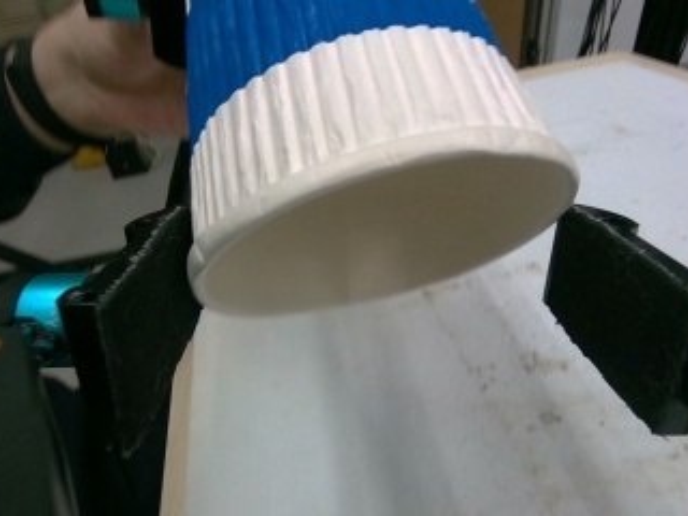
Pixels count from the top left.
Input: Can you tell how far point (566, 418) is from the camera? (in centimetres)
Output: roughly 20.6 cm
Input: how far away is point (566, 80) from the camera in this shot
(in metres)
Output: roughly 0.541 m
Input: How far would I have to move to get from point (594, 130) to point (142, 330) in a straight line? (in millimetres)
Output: roughly 459 mm
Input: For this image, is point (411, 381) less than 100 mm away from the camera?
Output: no
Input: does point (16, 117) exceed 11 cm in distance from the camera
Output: yes
